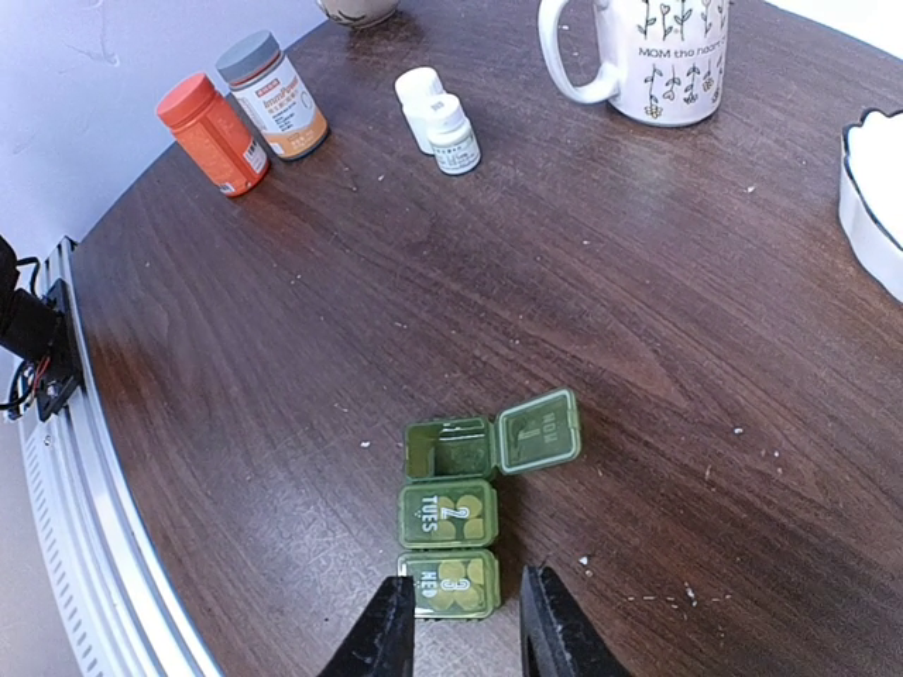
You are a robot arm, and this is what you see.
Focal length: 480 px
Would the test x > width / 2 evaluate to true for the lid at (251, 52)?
No.
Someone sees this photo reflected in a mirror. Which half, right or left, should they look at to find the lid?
Right.
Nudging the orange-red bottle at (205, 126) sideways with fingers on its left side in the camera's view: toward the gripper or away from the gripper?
Toward the gripper.
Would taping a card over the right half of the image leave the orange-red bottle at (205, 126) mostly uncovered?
Yes.
